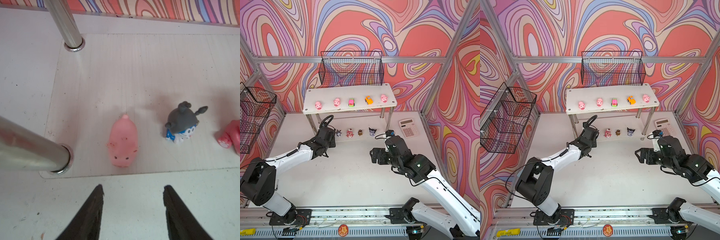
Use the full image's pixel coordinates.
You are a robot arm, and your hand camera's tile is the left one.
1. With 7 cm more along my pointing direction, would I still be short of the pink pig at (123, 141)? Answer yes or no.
no
